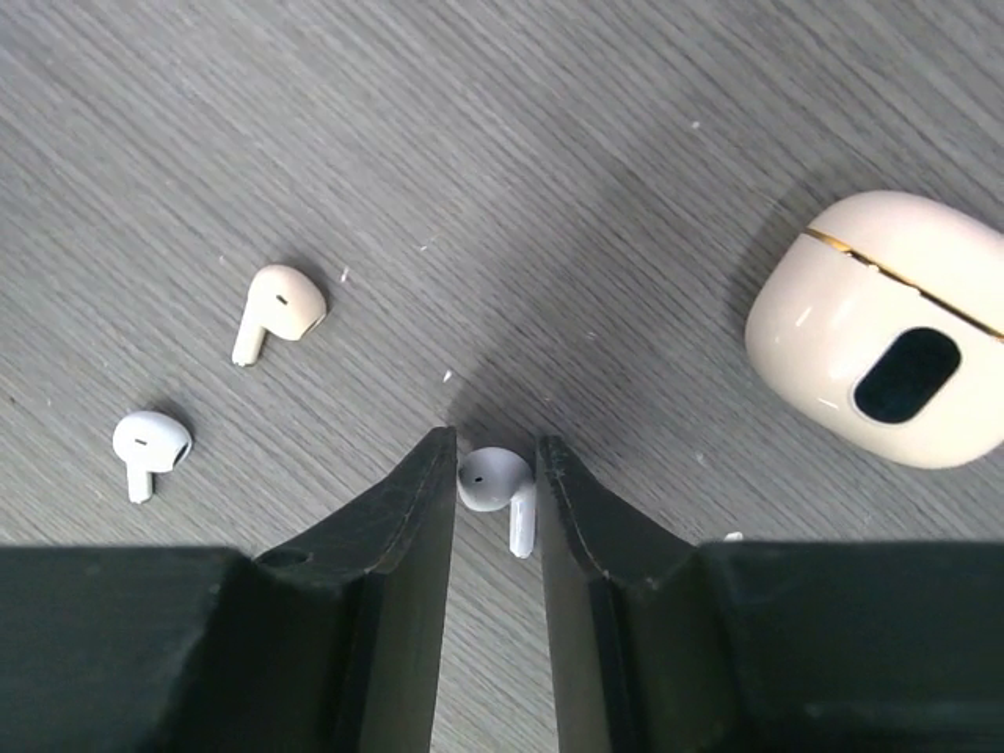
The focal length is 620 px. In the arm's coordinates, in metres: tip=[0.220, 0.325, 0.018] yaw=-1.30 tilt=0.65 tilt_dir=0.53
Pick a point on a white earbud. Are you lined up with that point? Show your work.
White earbud: at (499, 480)
Spot straight below the gripper: (492, 449)
Gap right in the picture ≈ 0.002 m
Gap up in the picture ≈ -0.007 m
Picture right, in the arm's axes = (cos(yaw), sin(yaw)) = (cos(-1.30), sin(-1.30)) = (0.267, -0.964)
Picture up, in the arm's axes = (-sin(yaw), cos(yaw)) = (0.964, 0.267)
Move = gap right × picture right + gap up × picture up = 0.002 × (0.267, -0.964) + (-0.007) × (0.964, 0.267) = (-0.006, -0.004) m
New position = tip + move = (0.220, 0.325) + (-0.006, -0.004) = (0.214, 0.321) m
Length of the move = √((-0.006)² + (-0.004)²) = 0.007 m
Lined up (within 0.02 m)? 0.007 < 0.02, so yes
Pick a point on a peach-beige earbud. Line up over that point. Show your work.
Peach-beige earbud: at (280, 308)
Spot straight below the gripper: (492, 449)
Gap right in the picture ≈ -0.048 m
Gap up in the picture ≈ 0.034 m
Picture right, in the arm's axes = (cos(yaw), sin(yaw)) = (cos(-1.30), sin(-1.30)) = (0.267, -0.964)
Picture up, in the arm's axes = (-sin(yaw), cos(yaw)) = (0.964, 0.267)
Move = gap right × picture right + gap up × picture up = -0.048 × (0.267, -0.964) + 0.034 × (0.964, 0.267) = (0.020, 0.055) m
New position = tip + move = (0.220, 0.325) + (0.020, 0.055) = (0.240, 0.380) m
Length of the move = √(0.020² + 0.055²) = 0.059 m
Lined up before moving (within 0.02 m)? 0.059 ≥ 0.02, so no
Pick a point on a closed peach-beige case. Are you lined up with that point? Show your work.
Closed peach-beige case: at (879, 330)
Spot straight below the gripper: (492, 449)
Gap right in the picture ≈ 0.073 m
Gap up in the picture ≈ 0.036 m
Picture right, in the arm's axes = (cos(yaw), sin(yaw)) = (cos(-1.30), sin(-1.30)) = (0.267, -0.964)
Picture up, in the arm's axes = (-sin(yaw), cos(yaw)) = (0.964, 0.267)
Move = gap right × picture right + gap up × picture up = 0.073 × (0.267, -0.964) + 0.036 × (0.964, 0.267) = (0.054, -0.061) m
New position = tip + move = (0.220, 0.325) + (0.054, -0.061) = (0.274, 0.264) m
Length of the move = √(0.054² + (-0.061)²) = 0.081 m
Lined up (within 0.02 m)? 0.081 ≥ 0.02, so no
